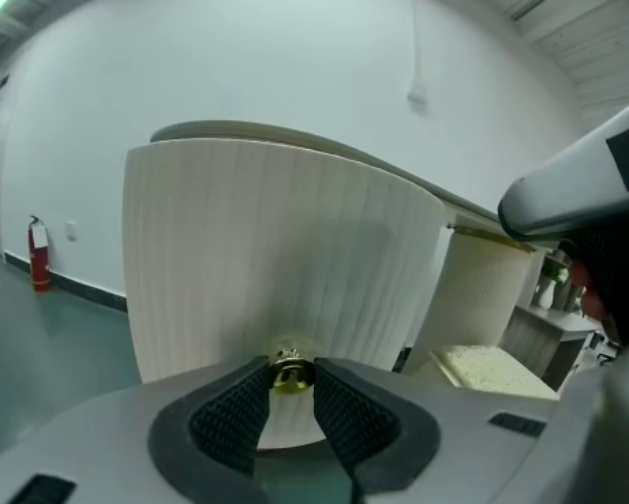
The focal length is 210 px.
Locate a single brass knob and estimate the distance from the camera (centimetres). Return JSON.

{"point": [289, 374], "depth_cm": 9.3}

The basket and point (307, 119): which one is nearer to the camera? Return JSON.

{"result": null}

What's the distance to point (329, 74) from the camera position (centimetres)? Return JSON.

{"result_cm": 73.7}

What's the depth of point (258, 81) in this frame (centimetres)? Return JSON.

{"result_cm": 70.7}

